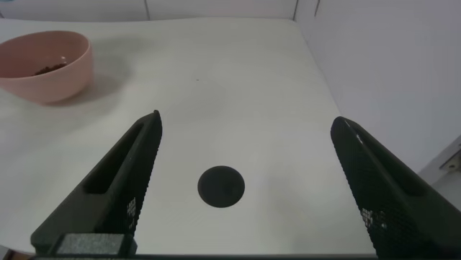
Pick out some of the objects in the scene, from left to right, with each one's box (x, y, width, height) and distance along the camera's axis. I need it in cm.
- pink bowl: [0, 31, 93, 72]; 38.7 cm
- black round disc: [198, 166, 47, 42]; 29.6 cm

